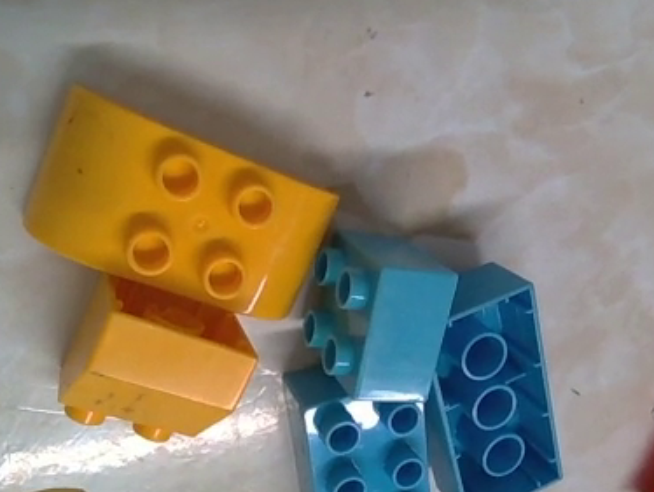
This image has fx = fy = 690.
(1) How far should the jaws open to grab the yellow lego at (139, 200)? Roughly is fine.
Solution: 30mm
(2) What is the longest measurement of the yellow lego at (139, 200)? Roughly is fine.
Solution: 60mm
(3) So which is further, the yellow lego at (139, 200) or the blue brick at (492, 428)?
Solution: the blue brick
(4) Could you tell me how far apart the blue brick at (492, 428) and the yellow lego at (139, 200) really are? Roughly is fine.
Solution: 107mm
